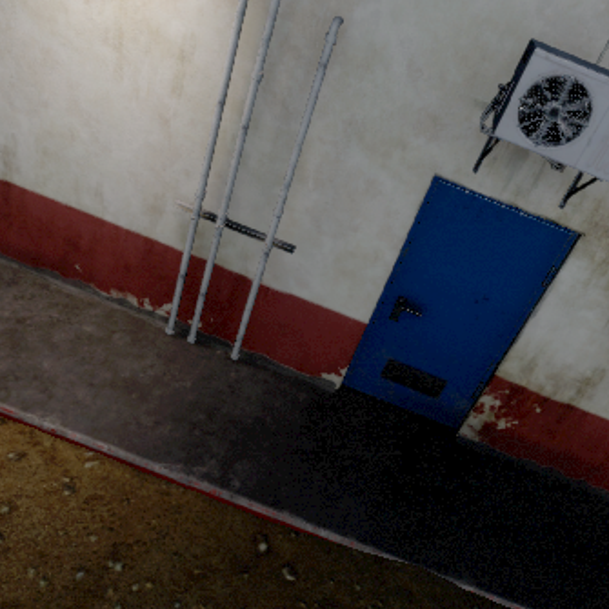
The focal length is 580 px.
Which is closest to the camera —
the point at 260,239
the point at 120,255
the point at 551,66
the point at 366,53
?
the point at 551,66

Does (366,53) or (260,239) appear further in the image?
(260,239)

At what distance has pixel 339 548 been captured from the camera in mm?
4116

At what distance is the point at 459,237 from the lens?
4.26m

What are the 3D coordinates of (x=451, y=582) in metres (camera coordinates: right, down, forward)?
(1.04, 1.93, 4.09)

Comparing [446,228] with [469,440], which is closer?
[446,228]

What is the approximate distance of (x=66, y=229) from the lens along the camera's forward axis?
508cm

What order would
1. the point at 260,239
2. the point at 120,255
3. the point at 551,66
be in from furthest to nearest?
the point at 120,255
the point at 260,239
the point at 551,66

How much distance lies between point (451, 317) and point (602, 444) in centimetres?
177

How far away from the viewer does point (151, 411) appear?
4544 millimetres

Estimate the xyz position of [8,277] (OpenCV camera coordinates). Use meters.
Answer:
(-2.50, -0.25, 5.25)

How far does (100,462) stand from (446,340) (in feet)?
8.97

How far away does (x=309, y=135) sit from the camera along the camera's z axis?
4073mm

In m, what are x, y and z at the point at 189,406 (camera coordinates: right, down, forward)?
(-0.86, 0.77, 4.68)

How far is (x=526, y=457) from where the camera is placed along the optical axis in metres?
5.14

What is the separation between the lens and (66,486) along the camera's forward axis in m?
3.99

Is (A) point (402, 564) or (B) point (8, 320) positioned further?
(B) point (8, 320)

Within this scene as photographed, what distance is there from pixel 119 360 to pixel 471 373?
2.90 meters

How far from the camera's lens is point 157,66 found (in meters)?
4.10

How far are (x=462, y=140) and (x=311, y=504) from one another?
9.09 feet

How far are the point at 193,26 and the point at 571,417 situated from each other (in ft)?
13.8

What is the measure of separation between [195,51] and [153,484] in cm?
297

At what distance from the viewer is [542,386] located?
4693 mm
